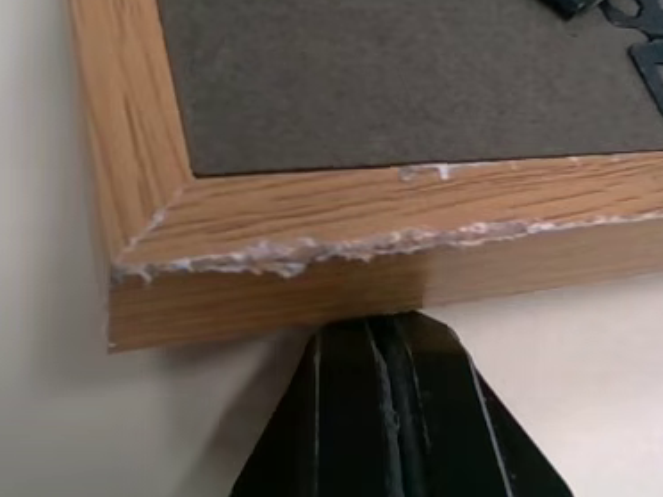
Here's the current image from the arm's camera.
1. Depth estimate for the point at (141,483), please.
Approximately 92 millimetres
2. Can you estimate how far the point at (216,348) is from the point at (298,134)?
Approximately 36 millimetres
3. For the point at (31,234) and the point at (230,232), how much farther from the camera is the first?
Approximately 36 millimetres
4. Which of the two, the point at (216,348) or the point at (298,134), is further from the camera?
The point at (216,348)
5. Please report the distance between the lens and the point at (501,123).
Approximately 87 millimetres
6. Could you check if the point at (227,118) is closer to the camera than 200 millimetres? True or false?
True
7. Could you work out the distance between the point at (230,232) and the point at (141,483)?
Approximately 44 millimetres
